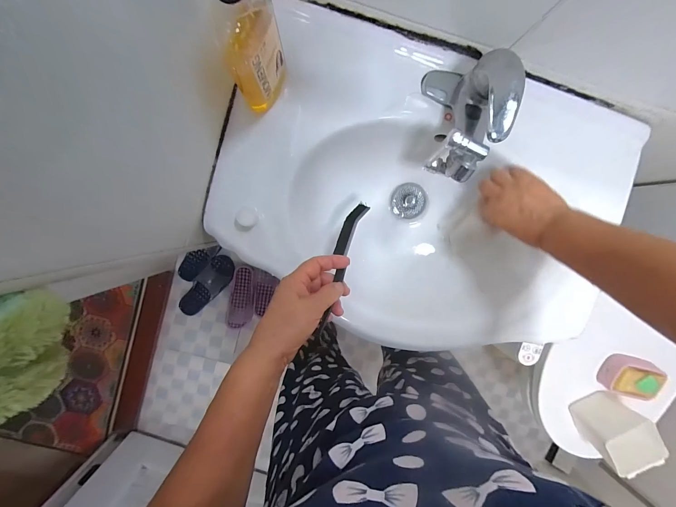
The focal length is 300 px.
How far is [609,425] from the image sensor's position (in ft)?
2.42

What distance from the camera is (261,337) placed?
0.30 m

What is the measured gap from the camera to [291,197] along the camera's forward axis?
1.409 ft

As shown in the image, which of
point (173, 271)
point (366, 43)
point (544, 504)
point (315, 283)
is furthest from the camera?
point (173, 271)

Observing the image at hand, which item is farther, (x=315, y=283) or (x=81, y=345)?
(x=81, y=345)

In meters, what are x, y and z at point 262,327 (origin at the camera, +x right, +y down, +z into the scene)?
(-0.076, 0.075, 0.302)

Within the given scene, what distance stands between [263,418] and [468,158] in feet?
1.14

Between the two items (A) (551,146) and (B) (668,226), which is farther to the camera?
(B) (668,226)

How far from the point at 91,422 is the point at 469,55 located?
1.71 m

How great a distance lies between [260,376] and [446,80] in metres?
0.42

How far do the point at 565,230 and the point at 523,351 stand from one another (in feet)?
1.80

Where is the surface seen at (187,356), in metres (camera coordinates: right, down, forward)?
(-0.604, 0.412, 1.197)

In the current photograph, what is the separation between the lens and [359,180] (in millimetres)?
500

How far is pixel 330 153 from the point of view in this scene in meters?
0.46

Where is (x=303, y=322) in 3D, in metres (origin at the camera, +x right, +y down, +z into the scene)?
(-0.036, 0.071, 0.307)

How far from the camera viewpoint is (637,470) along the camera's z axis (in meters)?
0.63

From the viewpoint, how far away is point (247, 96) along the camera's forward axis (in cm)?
36.8

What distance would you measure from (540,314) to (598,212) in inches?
6.92

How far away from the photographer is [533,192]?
1.274 ft

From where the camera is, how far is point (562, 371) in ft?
2.49

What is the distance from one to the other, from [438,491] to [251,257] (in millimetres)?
324

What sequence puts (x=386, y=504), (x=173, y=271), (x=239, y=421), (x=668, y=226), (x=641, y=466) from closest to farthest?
1. (x=386, y=504)
2. (x=239, y=421)
3. (x=668, y=226)
4. (x=641, y=466)
5. (x=173, y=271)
